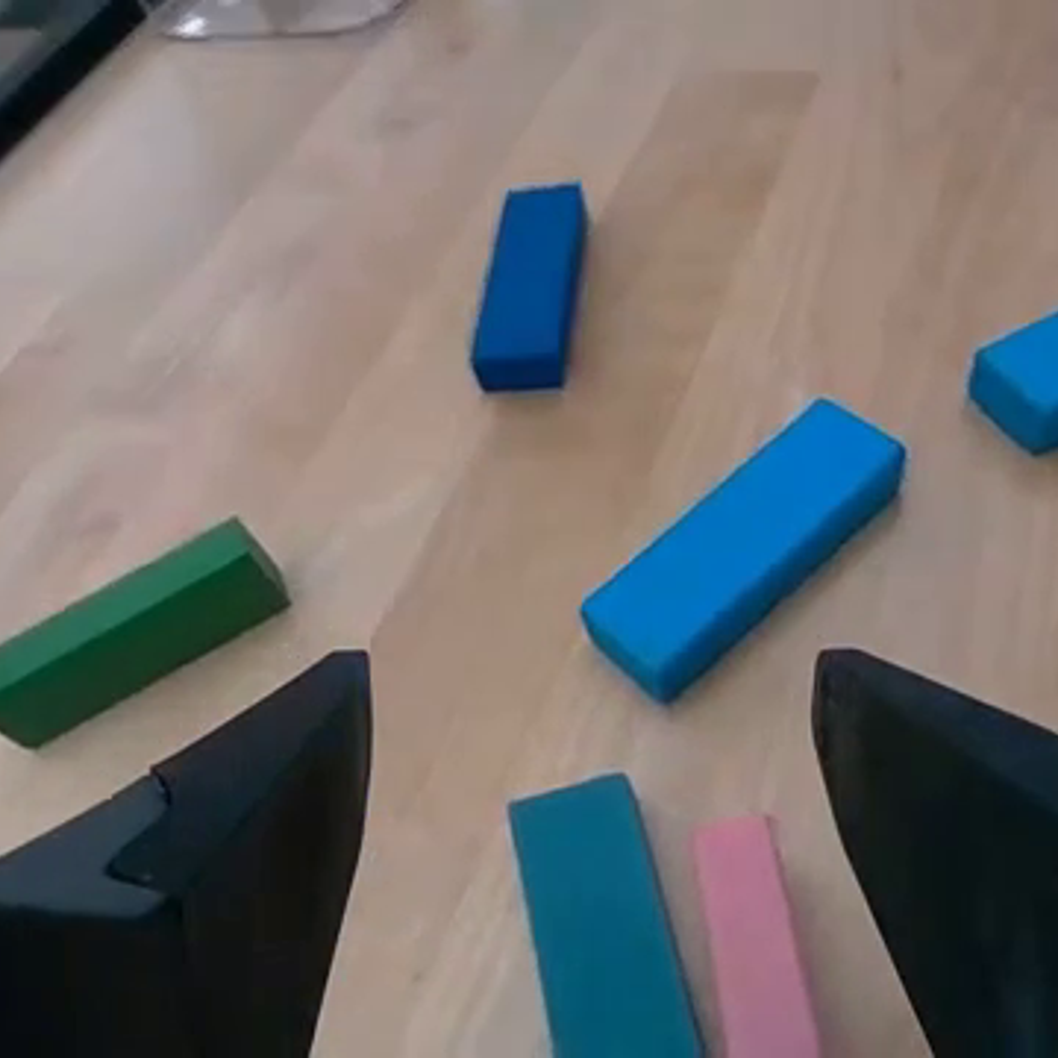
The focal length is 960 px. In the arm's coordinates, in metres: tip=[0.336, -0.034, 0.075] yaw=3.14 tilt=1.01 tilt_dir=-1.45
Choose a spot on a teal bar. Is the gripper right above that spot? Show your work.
Teal bar: at (601, 897)
Going straight down, the gripper lands at: (637, 894)
Offset right in the picture ≈ -0.007 m
Offset up in the picture ≈ 0.000 m
Picture right, in the arm's axes = (cos(yaw), sin(yaw)) = (cos(3.14), sin(3.14)) = (-1.000, 0.002)
Picture up, in the arm's axes = (-sin(yaw), cos(yaw)) = (-0.002, -1.000)
Move = offset right × picture right + offset up × picture up = -0.007 × (-1.000, 0.002) + 0.000 × (-0.002, -1.000) = (0.007, 0.000) m
Target = tip + move = (0.336, -0.034) + (0.007, 0.000) = (0.343, -0.034) m
Length of the move = √(0.007² + 0.000²) = 0.007 m
Lined up (within 0.02 m)? 0.007 < 0.02, so yes
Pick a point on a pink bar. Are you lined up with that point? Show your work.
Pink bar: at (747, 918)
Going straight down, the gripper lands at: (637, 894)
Offset right in the picture ≈ 0.017 m
Offset up in the picture ≈ -0.008 m
Picture right, in the arm's axes = (cos(yaw), sin(yaw)) = (cos(3.14), sin(3.14)) = (-1.000, 0.002)
Picture up, in the arm's axes = (-sin(yaw), cos(yaw)) = (-0.002, -1.000)
Move = offset right × picture right + offset up × picture up = 0.017 × (-1.000, 0.002) + (-0.008) × (-0.002, -1.000) = (-0.017, 0.008) m
Target = tip + move = (0.336, -0.034) + (-0.017, 0.008) = (0.319, -0.026) m
Length of the move = √((-0.017)² + 0.008²) = 0.019 m
Lined up (within 0.02 m)? 0.019 < 0.02, so yes
